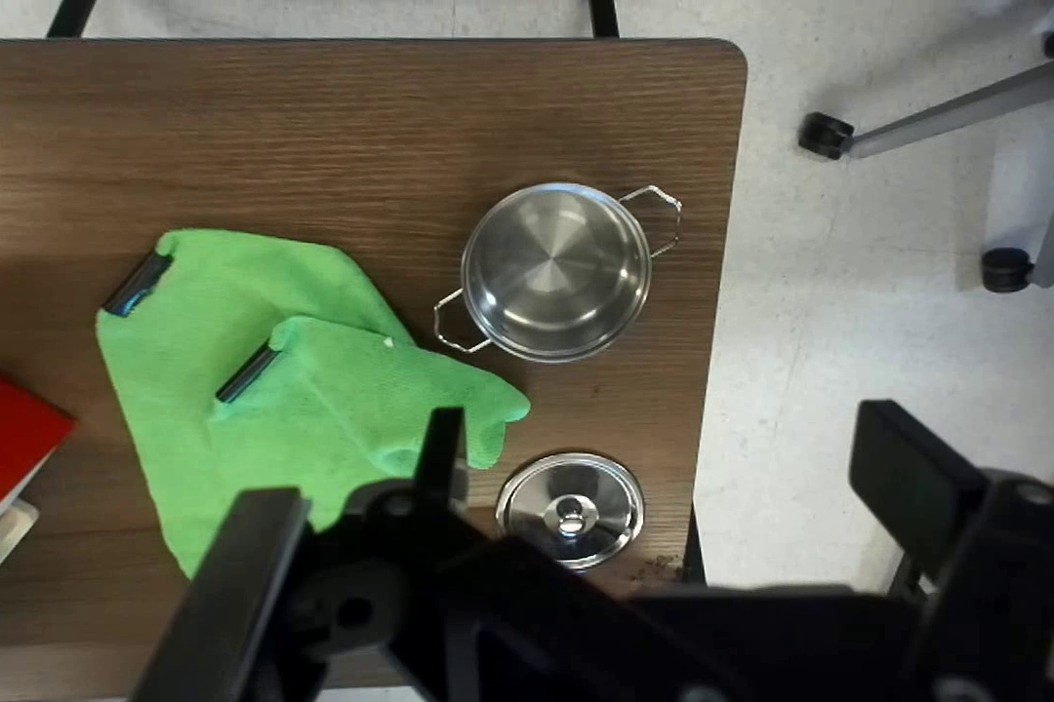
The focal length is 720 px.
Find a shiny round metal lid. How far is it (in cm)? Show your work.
Location: (569, 500)
Endpoints: (516, 473), (634, 537)
Apparent size = sqrt((634 - 516)^2 + (537 - 473)^2) = 134 px
Real size: about 9.5 cm
Distance from the camera = focal length * real size / apparent size = 720 * 9.5 / 134 = 51.0 cm
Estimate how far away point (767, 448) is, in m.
1.361
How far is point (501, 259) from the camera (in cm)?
40.2
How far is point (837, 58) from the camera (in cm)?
103.3
